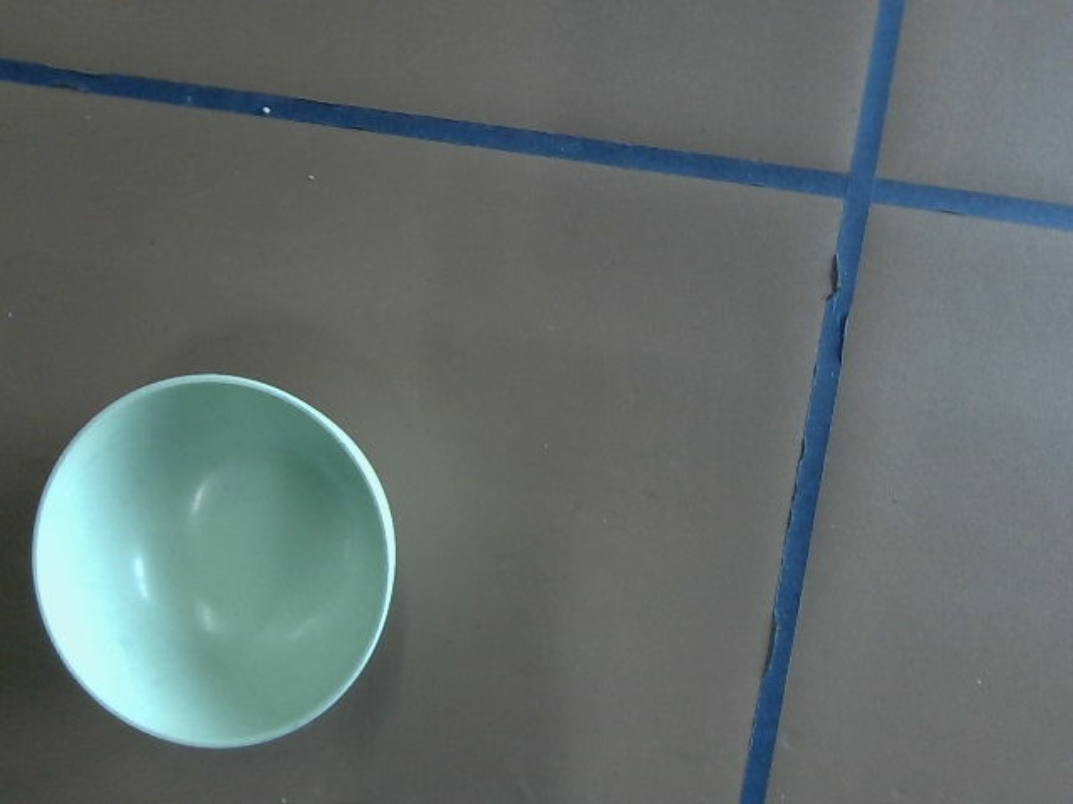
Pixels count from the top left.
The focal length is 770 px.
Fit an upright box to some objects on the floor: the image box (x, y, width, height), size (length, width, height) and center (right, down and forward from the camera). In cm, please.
- light green bowl: [34, 375, 360, 372], [13.2, 13.0, 5.5], [-11.8, 5.9, 31.1] cm

